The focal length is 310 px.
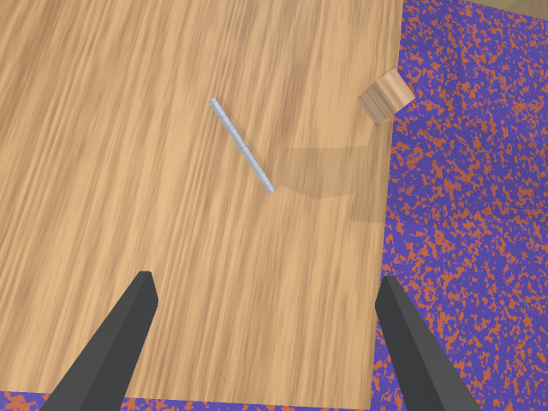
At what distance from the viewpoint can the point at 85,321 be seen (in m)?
0.155

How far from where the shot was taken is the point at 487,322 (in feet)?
0.751

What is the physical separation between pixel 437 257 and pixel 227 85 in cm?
19.1

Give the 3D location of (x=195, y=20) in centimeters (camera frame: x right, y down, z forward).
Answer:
(-5.1, -12.0, 20.0)

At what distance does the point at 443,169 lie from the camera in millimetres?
241

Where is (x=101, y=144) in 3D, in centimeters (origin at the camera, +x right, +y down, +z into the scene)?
(-9.6, -3.4, 17.1)

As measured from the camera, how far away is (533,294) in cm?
24.7

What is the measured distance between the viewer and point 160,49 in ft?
0.622

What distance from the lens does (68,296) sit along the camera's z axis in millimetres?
154

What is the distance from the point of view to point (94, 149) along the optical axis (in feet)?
0.555

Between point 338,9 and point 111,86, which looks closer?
point 111,86

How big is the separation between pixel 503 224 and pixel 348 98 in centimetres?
16.3

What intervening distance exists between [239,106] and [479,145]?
20.2cm

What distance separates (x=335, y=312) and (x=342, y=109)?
14.0cm

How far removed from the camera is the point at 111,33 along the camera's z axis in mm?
182

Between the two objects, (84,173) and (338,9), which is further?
(338,9)

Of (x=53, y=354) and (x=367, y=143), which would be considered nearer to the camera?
(x=53, y=354)
